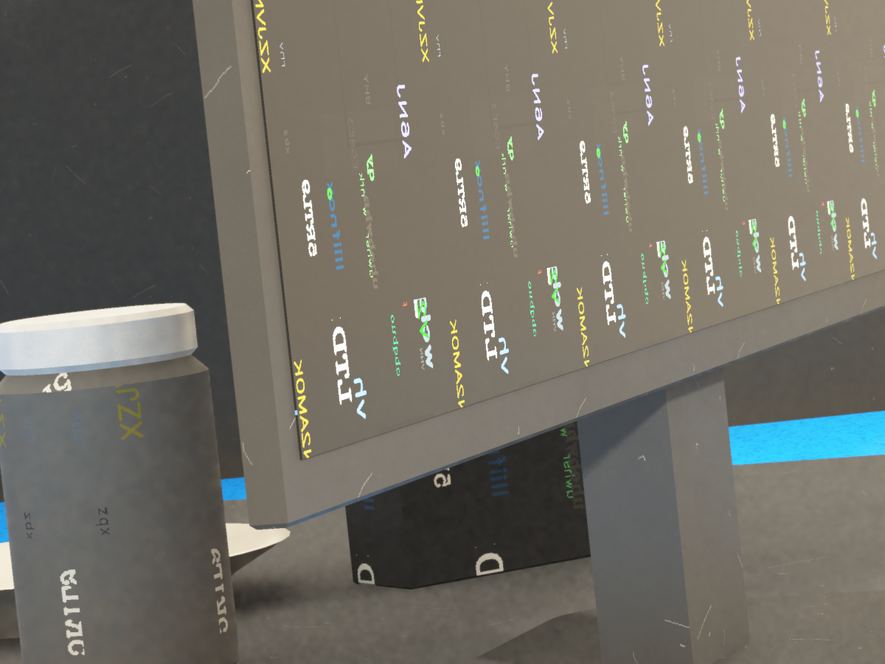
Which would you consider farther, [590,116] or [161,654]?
[161,654]

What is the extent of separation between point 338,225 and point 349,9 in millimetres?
46

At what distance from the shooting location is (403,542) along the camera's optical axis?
50.82 inches

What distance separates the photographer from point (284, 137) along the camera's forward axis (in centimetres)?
71.7

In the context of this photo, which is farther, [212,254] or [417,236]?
[212,254]

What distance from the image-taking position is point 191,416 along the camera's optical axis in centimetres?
110.1

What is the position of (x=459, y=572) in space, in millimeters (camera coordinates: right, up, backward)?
(6, -84, -1301)

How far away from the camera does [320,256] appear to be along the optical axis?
2.394 feet

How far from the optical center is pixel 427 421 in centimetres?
77.9

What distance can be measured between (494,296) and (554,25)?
0.279 feet

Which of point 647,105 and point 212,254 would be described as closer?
point 647,105

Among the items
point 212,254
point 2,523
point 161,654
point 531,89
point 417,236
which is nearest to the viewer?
point 417,236

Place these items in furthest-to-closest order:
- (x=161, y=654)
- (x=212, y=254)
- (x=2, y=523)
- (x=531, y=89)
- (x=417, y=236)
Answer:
(x=212, y=254) → (x=2, y=523) → (x=161, y=654) → (x=531, y=89) → (x=417, y=236)

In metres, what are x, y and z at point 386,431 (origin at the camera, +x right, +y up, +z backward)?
(-0.011, -0.020, -0.755)

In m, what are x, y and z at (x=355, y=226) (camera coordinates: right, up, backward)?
(-0.017, 0.021, -0.749)

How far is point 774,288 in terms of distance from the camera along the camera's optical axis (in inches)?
41.02

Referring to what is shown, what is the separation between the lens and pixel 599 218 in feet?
2.947

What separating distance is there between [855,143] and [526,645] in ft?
0.646

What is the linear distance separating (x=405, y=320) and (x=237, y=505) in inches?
34.95

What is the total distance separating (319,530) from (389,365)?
75.5 centimetres

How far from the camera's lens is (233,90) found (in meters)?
0.701

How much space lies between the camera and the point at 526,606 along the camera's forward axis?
121.9 cm

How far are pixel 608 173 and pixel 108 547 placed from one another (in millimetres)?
249
